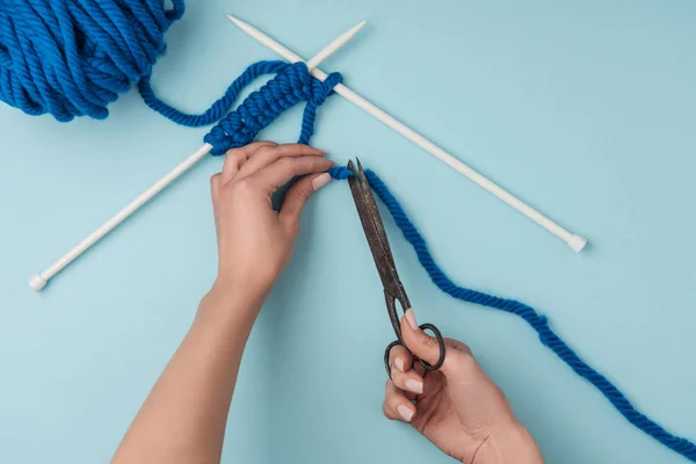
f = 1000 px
**the dark metal scissors seen at (385, 263) further than 39 centimeters from cam**
yep

**How much distance separates the camera from the white knitting needle seen at (422, 140)?**
roughly 85.2 centimeters

**Give the depth of the spot at (183, 75) relative to the camera.**
roughly 88.1 centimeters

**Compute the depth of the spot at (475, 238) in camera coordinates.**
roughly 85.8 centimeters

**Distance of the spot at (313, 230) from the lens?**
roughly 86.1 centimeters

